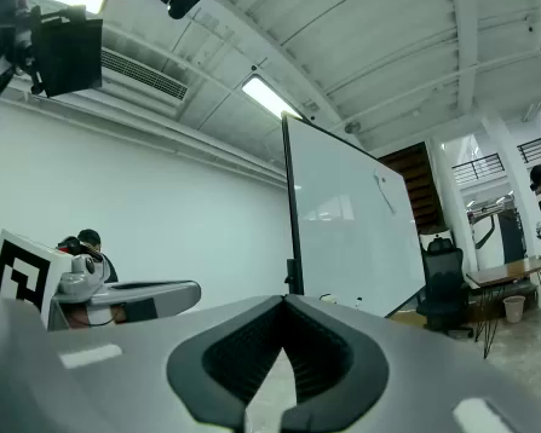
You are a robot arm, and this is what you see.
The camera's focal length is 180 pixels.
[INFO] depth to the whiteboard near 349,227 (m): 0.70
